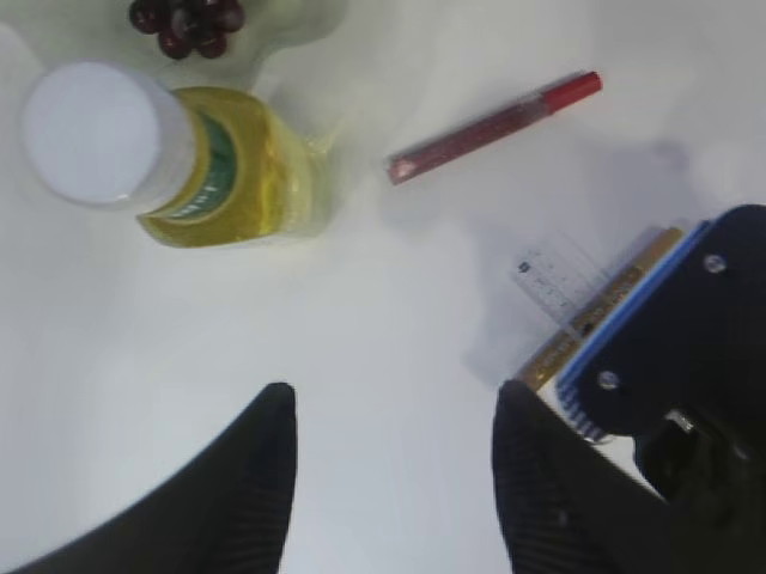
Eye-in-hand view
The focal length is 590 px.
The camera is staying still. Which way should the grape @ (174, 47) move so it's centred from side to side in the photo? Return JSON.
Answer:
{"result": "right"}
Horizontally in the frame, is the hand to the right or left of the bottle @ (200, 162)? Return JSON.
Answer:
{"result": "right"}
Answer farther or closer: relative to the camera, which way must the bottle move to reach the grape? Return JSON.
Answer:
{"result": "farther"}
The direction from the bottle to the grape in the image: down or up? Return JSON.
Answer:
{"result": "up"}
